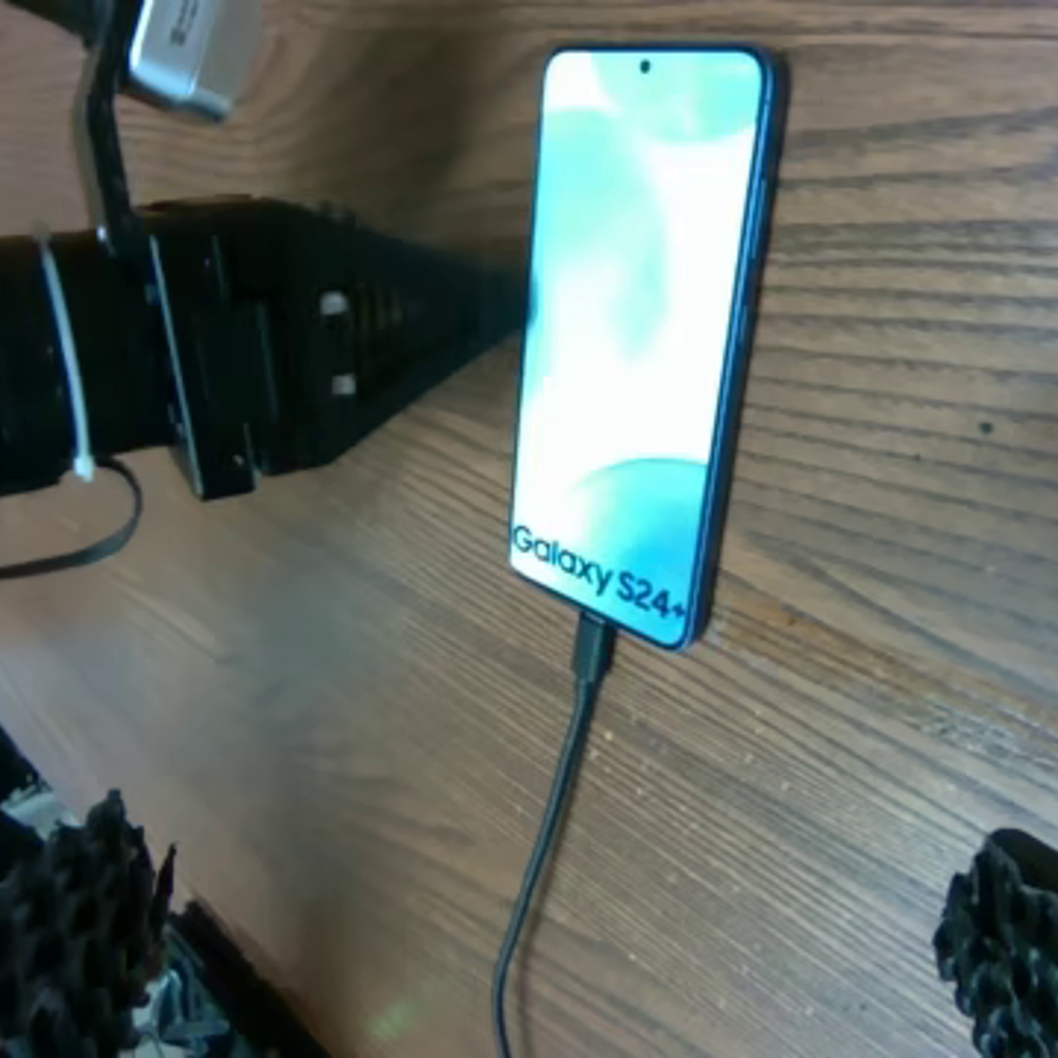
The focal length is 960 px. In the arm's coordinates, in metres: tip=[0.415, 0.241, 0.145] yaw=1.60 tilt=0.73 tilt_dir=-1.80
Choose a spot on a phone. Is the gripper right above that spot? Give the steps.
Phone: pixel (659, 116)
Spot straight below the gripper: (1043, 555)
Gap right in the image ≈ -0.101 m
Gap up in the image ≈ 0.097 m
Image right, in the arm's axes = (cos(yaw), sin(yaw)) = (cos(1.60), sin(1.60)) = (-0.029, 1.000)
Image up, in the arm's axes = (-sin(yaw), cos(yaw)) = (-1.000, -0.029)
Move = gap right × image right + gap up × image up = -0.101 × (-0.029, 1.000) + 0.097 × (-1.000, -0.029) = (-0.094, -0.104) m
Target = tip + move = (0.415, 0.241) + (-0.094, -0.104) = (0.321, 0.137) m
Length of the move = √((-0.094)² + (-0.104)²) = 0.140 m
Lined up (within 0.02 m)? 0.140 ≥ 0.02, so no
